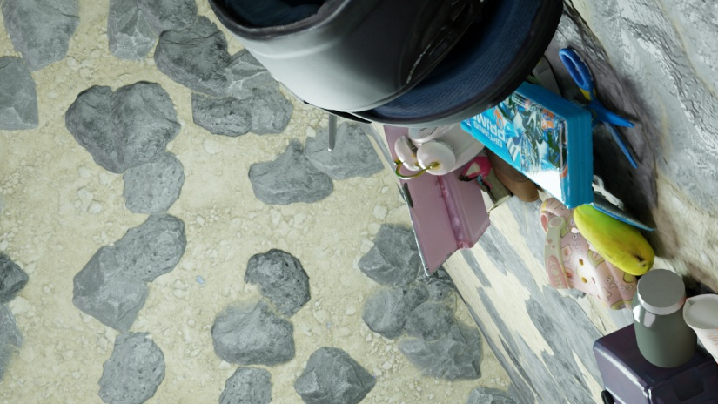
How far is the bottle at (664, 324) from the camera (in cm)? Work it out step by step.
Opposite edges: (653, 268), (675, 367)
Physical size ≈ 9.9 cm
Apparent size = √((675 - 653)² + (367 - 268)²) = 101 px
Focal length ≈ 800 px
Depth = focal length × physical size / apparent size = 800 × 9.9 / 101 = 78.4 cm
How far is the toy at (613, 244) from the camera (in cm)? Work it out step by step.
Opposite edges: (573, 210), (652, 267)
Physical size ≈ 9.7 cm
Apparent size = √((652 - 573)² + (267 - 210)²) = 97 px
Depth = focal length × physical size / apparent size = 800 × 9.7 / 97 = 80.0 cm
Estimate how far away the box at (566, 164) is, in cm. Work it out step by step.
Opposite edges: (485, 110), (652, 230)
Physical size ≈ 20.9 cm
Apparent size = √((652 - 485)² + (230 - 110)²) = 206 px
Depth = focal length × physical size / apparent size = 800 × 20.9 / 206 = 81.2 cm
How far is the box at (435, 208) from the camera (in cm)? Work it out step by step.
Opposite edges: (385, 126), (432, 273)
Physical size ≈ 22.2 cm
Apparent size = √((432 - 385)² + (273 - 126)²) = 154 px
Depth = focal length × physical size / apparent size = 800 × 22.2 / 154 = 115.3 cm
